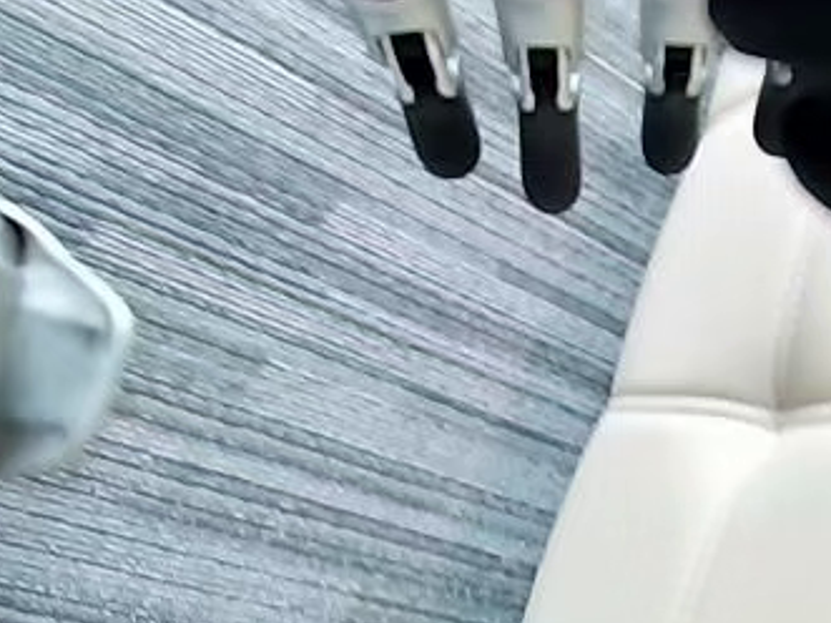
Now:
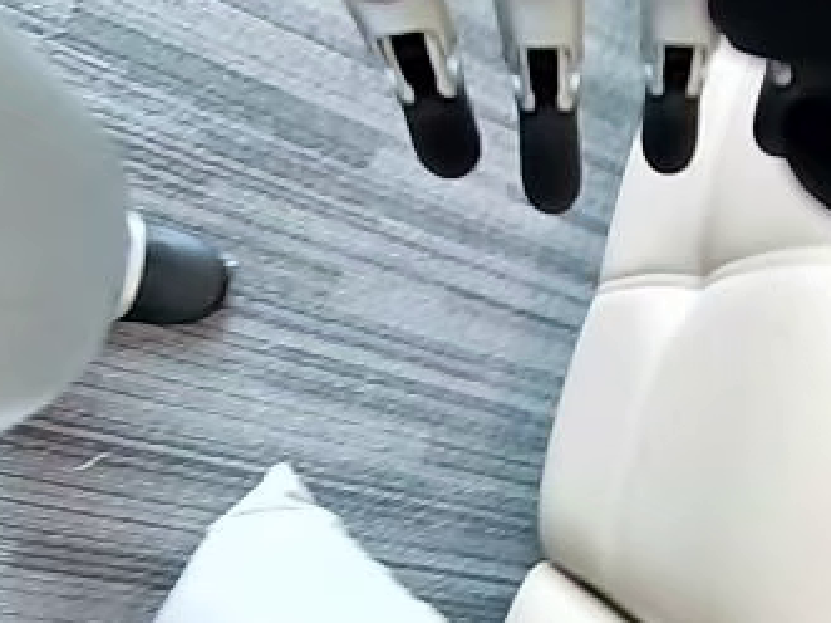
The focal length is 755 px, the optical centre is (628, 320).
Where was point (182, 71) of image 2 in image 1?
[80, 77]
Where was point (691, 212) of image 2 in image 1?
[760, 328]
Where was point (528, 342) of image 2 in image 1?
[505, 463]
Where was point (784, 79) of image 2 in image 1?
on the gripper
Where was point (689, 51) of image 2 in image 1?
on the gripper
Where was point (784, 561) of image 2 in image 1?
out of view
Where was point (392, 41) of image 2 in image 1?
on the gripper
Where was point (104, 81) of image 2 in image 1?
out of view
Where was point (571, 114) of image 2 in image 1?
on the gripper
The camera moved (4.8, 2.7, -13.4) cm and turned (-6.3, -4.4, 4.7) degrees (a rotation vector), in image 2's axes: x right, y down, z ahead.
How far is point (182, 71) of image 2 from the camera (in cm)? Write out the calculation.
Same point in image 1: (80, 77)
Lens distortion: small
With the camera's turn undone = (80, 77) rotated by (6.3, 4.4, -4.7) degrees = (125, 41)
Shift in x = 125 − 182 = -57 px
Pixels from centre = 125 − 628 = -503 px
Depth = (focal length × move right − pixels from centre × move ahead) / shift = (755 × 4.8 − (-503) × (-13.4)) / (-57) = (3624 − 6740.2) / (-57) = -3116.2 / (-57) = 54.7 cm
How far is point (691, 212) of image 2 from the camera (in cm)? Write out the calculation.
Same point in image 1: (760, 328)
Lens distortion: small
With the camera's turn undone = (760, 328) rotated by (6.3, 4.4, -4.7) degrees = (818, 231)
Shift in x = 818 − 691 = 127 px
Pixels from centre = 818 − 628 = 190 px
Depth = (focal length × move right − pixels from centre × move ahead) / shift = (755 × 4.8 − 190 × (-13.4)) / 127 = (3624 − (-2546)) / 127 = 6170 / 127 = 48.6 cm
